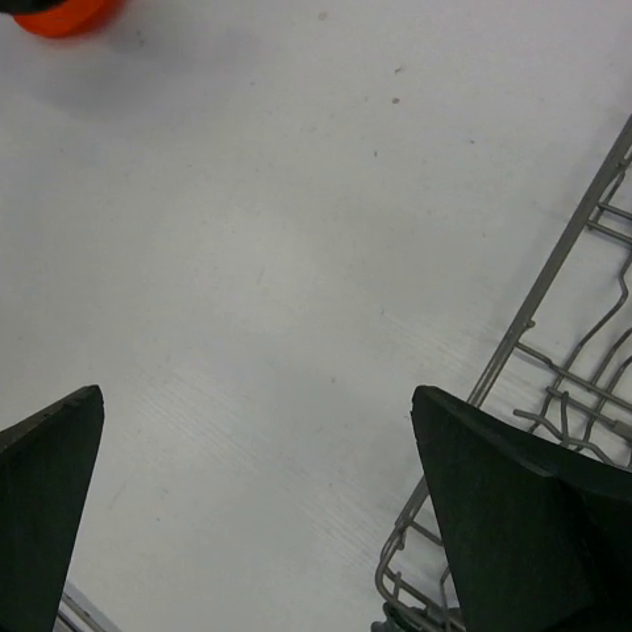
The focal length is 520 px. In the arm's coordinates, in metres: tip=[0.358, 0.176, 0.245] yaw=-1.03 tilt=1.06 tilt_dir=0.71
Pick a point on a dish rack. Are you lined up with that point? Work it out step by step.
Dish rack: pixel (605, 374)
Spot straight below the gripper: (361, 413)
Offset right in the picture ≈ 0.164 m
Offset up in the picture ≈ 0.022 m
Picture right, in the arm's axes = (cos(yaw), sin(yaw)) = (cos(-1.03), sin(-1.03)) = (0.515, -0.857)
Picture up, in the arm's axes = (-sin(yaw), cos(yaw)) = (0.857, 0.515)
Move = offset right × picture right + offset up × picture up = 0.164 × (0.515, -0.857) + 0.022 × (0.857, 0.515) = (0.103, -0.129) m
Target = tip + move = (0.358, 0.176) + (0.103, -0.129) = (0.461, 0.047) m
Length of the move = √(0.103² + (-0.129)²) = 0.165 m
Lined up (within 0.02 m)? 0.165 ≥ 0.02, so no
